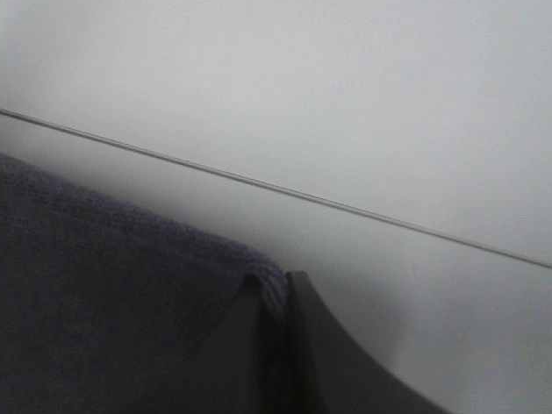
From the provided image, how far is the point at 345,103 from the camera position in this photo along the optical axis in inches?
9.18

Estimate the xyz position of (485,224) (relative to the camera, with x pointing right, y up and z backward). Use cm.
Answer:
(9.4, -0.8, -19.9)

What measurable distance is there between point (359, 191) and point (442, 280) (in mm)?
54

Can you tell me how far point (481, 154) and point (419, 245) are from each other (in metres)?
0.06

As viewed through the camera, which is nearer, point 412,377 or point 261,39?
point 412,377

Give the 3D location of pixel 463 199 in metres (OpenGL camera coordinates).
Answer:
(0.087, 0.004, -0.205)

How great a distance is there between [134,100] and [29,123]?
0.215ft

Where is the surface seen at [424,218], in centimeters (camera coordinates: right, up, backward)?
(6.8, -0.5, -20.4)

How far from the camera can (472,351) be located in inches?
7.18

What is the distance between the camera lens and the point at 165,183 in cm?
23.2

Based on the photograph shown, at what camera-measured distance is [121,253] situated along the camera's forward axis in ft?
0.52

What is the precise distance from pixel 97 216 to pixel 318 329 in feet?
0.34

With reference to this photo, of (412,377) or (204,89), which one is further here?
(204,89)

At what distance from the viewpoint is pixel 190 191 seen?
0.746 ft

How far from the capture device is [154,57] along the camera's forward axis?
26.3cm

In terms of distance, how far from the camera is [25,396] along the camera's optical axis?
0.596 feet

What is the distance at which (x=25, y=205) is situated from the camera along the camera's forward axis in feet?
0.55

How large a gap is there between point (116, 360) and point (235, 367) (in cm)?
10.8

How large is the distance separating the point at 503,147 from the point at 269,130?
115mm

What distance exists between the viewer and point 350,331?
0.19 metres
